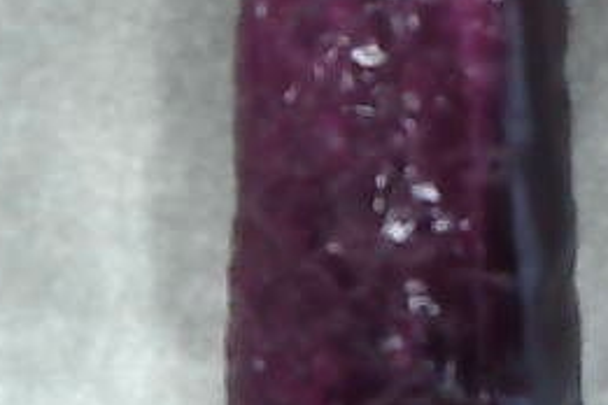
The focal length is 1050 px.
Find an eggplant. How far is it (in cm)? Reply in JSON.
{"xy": [399, 250], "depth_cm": 11.2}
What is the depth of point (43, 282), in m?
0.156
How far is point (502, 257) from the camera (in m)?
0.112
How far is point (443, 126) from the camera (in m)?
0.110
